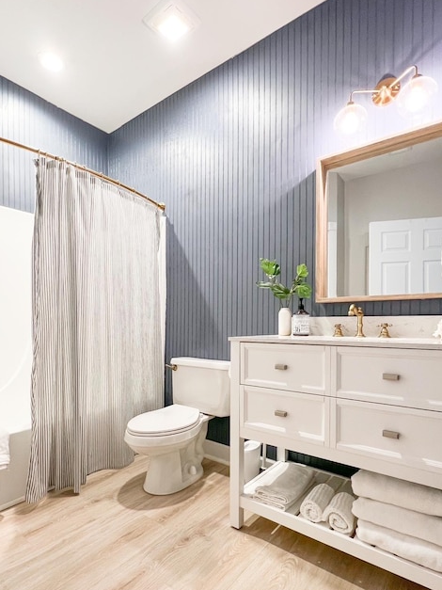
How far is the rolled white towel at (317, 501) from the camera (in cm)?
143.5
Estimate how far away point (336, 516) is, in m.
1.370
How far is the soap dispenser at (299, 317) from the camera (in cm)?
173.0
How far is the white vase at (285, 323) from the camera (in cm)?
182.0
